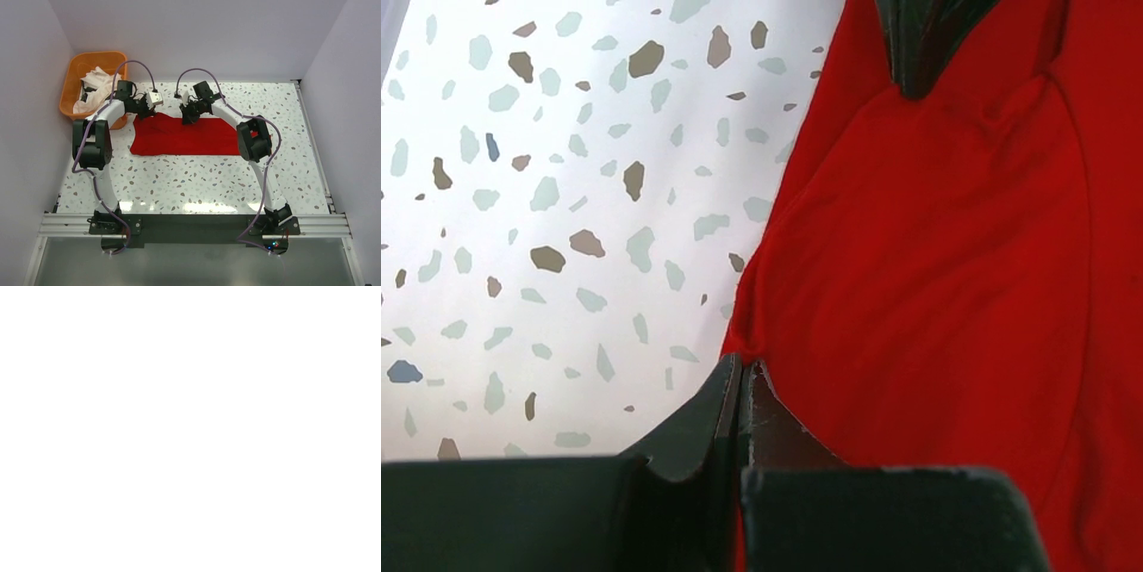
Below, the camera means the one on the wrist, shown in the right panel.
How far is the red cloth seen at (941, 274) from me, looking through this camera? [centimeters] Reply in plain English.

The estimated depth of the red cloth seen at (941, 274) from the camera is 19.0 cm.

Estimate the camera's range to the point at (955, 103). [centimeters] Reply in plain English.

The point at (955, 103) lies at roughly 19.6 cm from the camera.

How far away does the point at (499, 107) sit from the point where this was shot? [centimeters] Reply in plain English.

By my estimate, the point at (499, 107) is 24.6 cm from the camera.

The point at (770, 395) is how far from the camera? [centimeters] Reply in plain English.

The distance from the camera to the point at (770, 395) is 10.7 cm.

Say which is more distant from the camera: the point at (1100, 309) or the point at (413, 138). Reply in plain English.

Comparing the point at (1100, 309) with the point at (413, 138), the object at greater depth is the point at (413, 138).

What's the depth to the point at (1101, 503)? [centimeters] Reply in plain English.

The point at (1101, 503) sits 17.3 cm from the camera.

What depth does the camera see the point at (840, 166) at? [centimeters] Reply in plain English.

The point at (840, 166) appears at a camera distance of 20.2 cm.

